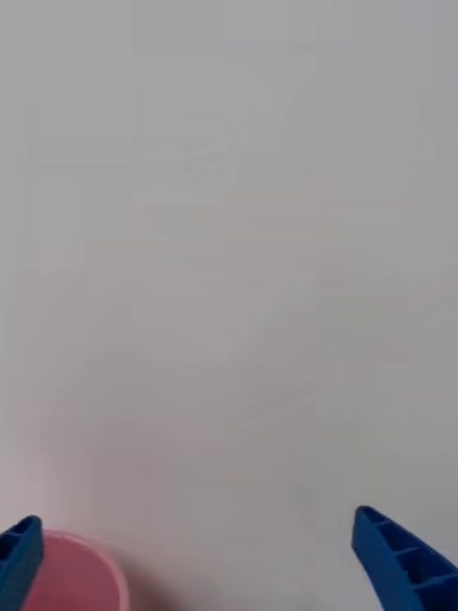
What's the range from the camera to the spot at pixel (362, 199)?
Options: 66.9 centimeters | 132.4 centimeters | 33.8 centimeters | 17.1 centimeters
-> 17.1 centimeters
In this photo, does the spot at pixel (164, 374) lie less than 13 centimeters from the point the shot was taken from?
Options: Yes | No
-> No
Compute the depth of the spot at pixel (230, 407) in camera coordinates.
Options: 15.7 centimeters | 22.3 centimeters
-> 22.3 centimeters
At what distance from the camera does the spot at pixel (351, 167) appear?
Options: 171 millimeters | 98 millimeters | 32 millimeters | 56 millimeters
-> 171 millimeters
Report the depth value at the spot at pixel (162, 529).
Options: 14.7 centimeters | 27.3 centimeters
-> 27.3 centimeters
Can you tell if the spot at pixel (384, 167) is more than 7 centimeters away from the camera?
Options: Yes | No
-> Yes
